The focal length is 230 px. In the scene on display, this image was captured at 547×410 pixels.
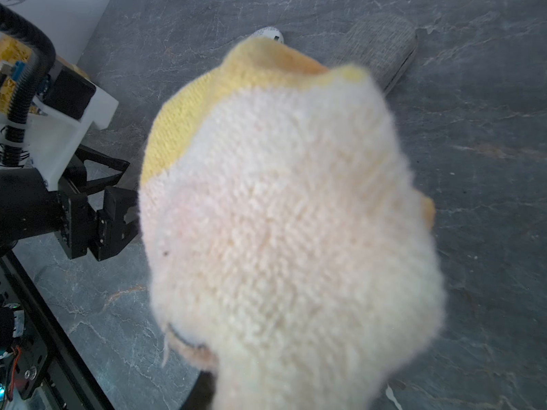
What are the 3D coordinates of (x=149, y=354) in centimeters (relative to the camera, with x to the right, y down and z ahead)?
(-14.1, 15.8, 25.0)

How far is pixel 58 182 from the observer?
0.187 meters

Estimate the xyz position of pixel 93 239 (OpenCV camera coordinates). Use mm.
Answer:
(-172, 31, 206)

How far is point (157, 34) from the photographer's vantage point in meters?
0.383

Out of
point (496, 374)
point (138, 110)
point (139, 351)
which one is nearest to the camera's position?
point (496, 374)

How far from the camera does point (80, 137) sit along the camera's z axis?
0.589 ft

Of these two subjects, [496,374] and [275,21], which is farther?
[275,21]

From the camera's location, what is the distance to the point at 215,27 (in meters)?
0.335

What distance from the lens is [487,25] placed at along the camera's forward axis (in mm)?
215

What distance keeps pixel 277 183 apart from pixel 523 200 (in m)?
0.220

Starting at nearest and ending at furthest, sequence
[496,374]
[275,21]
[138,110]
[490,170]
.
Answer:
[496,374] → [490,170] → [275,21] → [138,110]

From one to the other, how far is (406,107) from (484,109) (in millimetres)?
55

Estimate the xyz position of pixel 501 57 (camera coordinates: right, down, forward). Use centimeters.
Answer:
(18.9, -11.5, 20.5)

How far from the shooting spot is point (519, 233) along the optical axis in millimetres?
175

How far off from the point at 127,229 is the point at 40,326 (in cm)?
25.4

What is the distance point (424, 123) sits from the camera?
21.2cm

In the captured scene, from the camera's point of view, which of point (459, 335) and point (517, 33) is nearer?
point (459, 335)

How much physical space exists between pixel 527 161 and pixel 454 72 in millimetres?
89

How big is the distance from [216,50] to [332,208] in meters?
0.355

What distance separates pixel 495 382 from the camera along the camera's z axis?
16.2 cm

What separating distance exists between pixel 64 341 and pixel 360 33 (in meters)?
0.499

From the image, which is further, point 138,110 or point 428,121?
point 138,110

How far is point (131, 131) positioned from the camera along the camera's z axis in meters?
0.347
